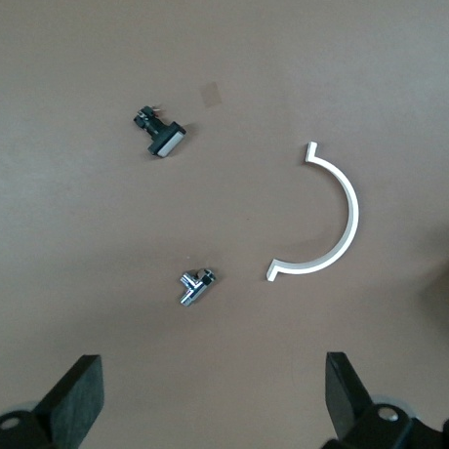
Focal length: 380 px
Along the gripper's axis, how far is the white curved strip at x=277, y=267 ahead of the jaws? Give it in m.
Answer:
0.355
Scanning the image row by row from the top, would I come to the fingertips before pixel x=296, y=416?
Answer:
yes
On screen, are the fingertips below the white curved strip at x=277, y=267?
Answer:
yes
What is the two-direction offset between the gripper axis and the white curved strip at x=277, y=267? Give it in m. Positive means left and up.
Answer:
(-0.061, -0.036)
